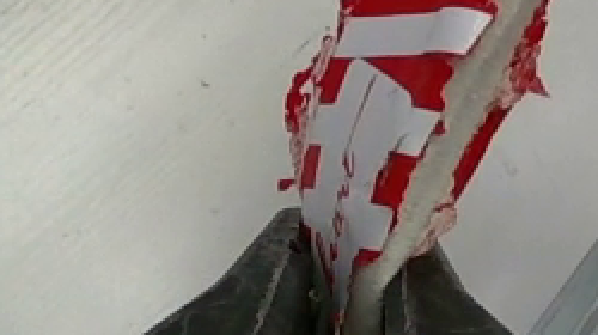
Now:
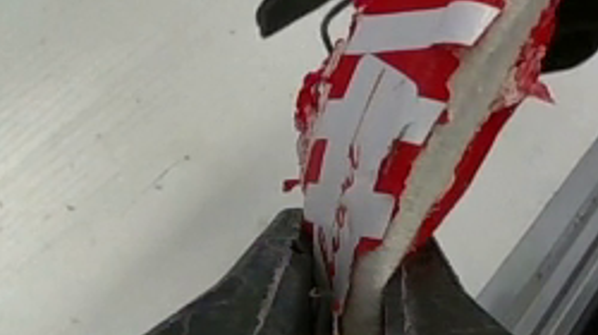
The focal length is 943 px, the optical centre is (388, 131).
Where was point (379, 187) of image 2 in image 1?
moved
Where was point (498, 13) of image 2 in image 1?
moved
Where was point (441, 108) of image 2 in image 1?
moved
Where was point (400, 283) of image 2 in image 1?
on the gripper
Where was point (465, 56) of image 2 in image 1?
moved
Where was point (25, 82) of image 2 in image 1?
out of view
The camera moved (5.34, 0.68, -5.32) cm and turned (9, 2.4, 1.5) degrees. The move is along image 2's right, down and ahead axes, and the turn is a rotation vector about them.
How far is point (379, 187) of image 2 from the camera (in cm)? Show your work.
In image 1: it moved, so can't triangulate
Estimated depth ≈ 11.0 cm
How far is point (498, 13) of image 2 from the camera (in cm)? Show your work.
In image 1: it moved, so can't triangulate
Estimated depth ≈ 10.7 cm
